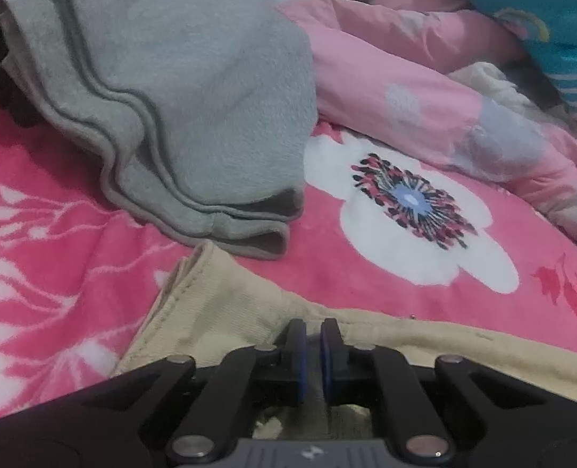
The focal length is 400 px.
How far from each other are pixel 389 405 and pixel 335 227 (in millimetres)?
198

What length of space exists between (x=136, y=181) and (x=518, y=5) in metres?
0.69

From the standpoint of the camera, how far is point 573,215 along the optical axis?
47.7 centimetres

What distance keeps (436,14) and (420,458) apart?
72.5cm

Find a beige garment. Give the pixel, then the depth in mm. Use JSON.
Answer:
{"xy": [529, 362], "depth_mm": 171}

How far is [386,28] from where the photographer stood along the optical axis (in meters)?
0.58

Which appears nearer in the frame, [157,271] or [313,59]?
[157,271]

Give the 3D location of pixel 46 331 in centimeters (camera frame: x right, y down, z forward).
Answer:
(-8.6, 3.4, 11.8)

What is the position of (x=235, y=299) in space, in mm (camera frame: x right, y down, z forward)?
(-19, 24, 144)

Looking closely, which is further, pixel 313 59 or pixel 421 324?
pixel 313 59

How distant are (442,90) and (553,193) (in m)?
0.25

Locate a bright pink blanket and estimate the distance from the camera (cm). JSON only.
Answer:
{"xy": [41, 171], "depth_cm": 18.5}

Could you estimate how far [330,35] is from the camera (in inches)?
16.39

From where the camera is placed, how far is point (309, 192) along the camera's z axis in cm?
29.1

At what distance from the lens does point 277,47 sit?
0.31 m

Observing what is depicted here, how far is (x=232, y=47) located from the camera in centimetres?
25.4

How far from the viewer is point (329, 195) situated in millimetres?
299

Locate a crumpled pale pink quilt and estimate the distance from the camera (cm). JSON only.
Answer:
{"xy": [441, 86], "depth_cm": 43.5}

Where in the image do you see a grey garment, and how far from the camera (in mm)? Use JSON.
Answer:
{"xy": [190, 86], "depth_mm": 212}

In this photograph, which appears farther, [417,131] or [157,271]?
[417,131]

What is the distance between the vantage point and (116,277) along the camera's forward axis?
0.15m
